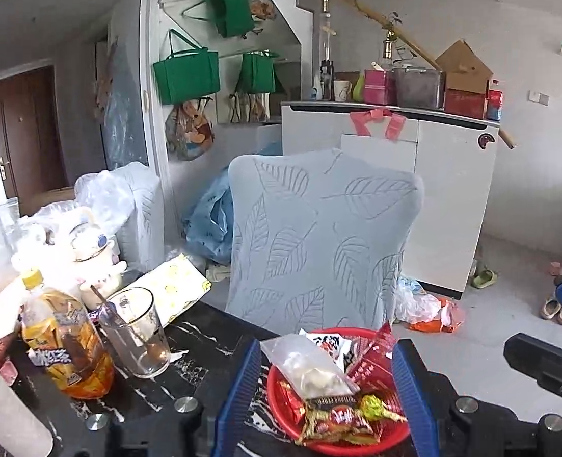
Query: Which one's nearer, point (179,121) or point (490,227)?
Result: point (179,121)
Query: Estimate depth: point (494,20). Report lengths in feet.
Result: 5.2 feet
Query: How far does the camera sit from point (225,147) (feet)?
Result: 7.3 feet
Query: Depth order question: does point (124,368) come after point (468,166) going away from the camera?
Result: no
